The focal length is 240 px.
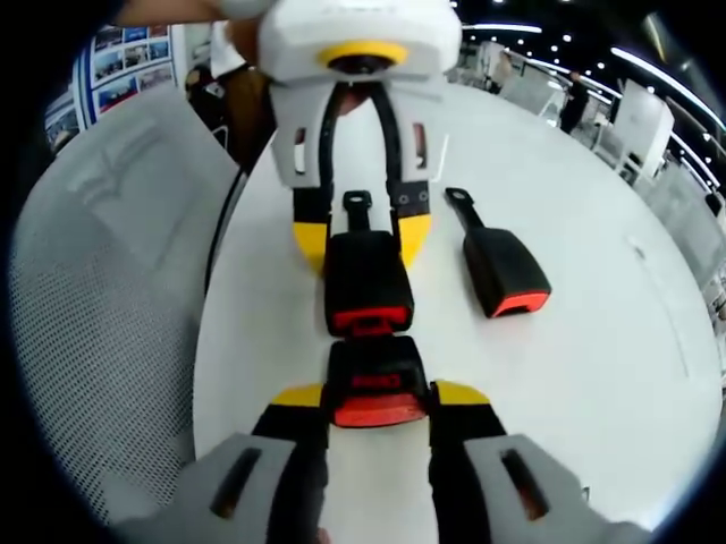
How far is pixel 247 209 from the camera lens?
8.87 inches

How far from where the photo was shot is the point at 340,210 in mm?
220

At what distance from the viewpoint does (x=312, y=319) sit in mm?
152

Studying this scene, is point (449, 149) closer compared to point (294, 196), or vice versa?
point (294, 196)

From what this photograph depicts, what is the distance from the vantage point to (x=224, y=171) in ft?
0.773

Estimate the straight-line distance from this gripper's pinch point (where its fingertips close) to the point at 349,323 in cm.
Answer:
4.0

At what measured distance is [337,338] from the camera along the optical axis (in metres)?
0.144

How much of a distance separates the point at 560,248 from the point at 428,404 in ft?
0.733

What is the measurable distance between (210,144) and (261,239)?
16.3 centimetres

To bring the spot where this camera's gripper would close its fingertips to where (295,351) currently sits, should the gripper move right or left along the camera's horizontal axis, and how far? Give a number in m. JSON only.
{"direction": "left", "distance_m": 0.051}

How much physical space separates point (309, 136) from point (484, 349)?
16.3 cm

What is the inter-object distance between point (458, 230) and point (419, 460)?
0.184 m

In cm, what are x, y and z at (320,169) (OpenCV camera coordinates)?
(-2.8, -5.9, 11.9)

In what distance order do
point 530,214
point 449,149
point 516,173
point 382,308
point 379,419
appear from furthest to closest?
point 449,149, point 516,173, point 530,214, point 382,308, point 379,419

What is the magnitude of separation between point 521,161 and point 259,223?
42.5cm

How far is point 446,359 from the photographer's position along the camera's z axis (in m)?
0.136

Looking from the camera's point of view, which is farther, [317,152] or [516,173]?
[516,173]

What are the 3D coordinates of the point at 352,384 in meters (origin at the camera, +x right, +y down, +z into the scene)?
(-0.009, 0.049, 0.101)

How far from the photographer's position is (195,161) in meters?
0.188

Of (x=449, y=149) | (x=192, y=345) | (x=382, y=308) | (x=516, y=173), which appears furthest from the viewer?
(x=449, y=149)

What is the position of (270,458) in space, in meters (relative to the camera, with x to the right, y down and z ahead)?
(-0.028, 0.050, 0.048)

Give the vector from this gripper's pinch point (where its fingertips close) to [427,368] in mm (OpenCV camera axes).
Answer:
(29, -8, 7)

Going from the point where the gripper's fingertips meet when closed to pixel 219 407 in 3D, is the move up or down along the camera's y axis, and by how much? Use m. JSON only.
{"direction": "down", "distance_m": 0.019}

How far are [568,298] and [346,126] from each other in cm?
43.5

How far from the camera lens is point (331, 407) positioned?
0.095m

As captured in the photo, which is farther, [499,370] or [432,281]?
[432,281]

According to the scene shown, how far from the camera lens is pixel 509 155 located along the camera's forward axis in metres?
0.339
